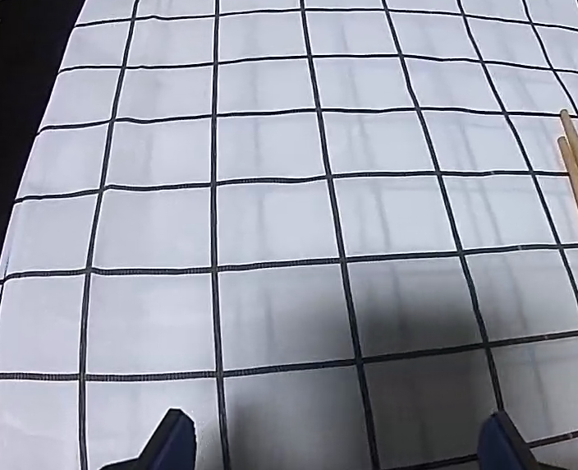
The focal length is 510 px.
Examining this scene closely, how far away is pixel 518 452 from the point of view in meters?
0.087

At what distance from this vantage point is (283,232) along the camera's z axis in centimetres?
19.1

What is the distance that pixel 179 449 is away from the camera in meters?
0.103

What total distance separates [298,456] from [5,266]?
0.437 feet

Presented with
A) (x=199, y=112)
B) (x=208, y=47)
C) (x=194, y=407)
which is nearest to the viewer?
(x=194, y=407)

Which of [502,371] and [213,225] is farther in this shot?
[213,225]

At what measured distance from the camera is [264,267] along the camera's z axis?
18.3 cm

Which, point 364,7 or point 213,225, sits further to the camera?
point 364,7

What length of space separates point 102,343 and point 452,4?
26.1 cm

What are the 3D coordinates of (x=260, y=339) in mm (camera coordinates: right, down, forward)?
(-10, 35, 168)

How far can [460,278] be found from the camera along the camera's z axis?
18.2 centimetres

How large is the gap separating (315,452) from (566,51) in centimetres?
27.0

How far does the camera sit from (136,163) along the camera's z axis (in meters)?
0.206

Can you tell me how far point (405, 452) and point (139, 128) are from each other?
0.172m

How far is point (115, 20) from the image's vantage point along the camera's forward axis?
0.252 metres

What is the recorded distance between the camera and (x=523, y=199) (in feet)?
0.665

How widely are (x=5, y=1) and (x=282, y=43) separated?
0.233 metres

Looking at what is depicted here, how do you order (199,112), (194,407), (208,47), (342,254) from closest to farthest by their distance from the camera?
(194,407) < (342,254) < (199,112) < (208,47)

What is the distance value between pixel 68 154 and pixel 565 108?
9.78 inches

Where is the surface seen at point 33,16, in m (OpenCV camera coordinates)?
(-0.176, -0.152, 0.289)

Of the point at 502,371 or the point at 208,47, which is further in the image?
the point at 208,47

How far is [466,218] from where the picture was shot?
196 mm

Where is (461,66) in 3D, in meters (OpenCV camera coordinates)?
(0.090, -0.092, 0.247)
